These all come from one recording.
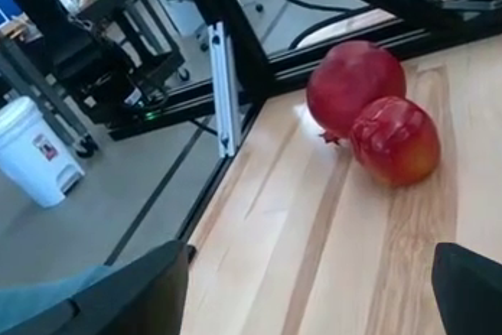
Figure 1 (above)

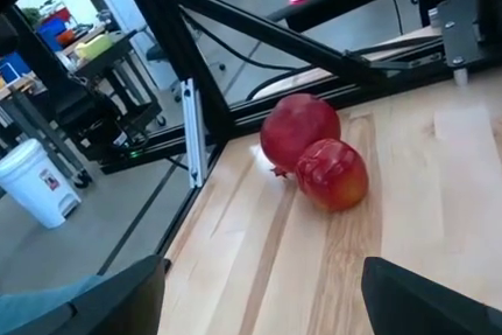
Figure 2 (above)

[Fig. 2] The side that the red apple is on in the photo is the right.
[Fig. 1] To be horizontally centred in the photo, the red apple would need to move left.
